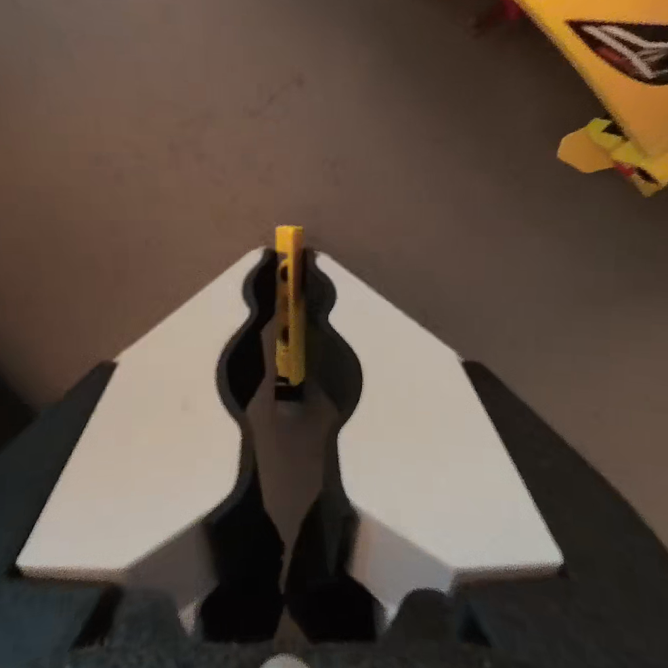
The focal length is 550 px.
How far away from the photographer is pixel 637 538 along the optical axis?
0.071 m

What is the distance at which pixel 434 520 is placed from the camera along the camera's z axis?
7.1cm

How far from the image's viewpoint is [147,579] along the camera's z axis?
63mm

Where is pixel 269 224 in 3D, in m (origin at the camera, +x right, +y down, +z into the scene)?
(-0.019, -0.031, 0.153)

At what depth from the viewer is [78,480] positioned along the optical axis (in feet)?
0.238

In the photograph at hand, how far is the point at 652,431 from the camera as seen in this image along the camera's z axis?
160mm

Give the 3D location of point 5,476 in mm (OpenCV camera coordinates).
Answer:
(-45, 20, 72)

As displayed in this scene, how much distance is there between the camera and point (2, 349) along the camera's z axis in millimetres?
170

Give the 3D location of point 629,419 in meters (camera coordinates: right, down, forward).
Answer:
(0.081, 0.024, 0.159)

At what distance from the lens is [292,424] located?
169mm

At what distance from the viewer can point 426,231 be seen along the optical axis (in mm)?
150

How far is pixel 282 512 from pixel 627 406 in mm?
106

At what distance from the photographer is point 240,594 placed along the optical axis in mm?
184
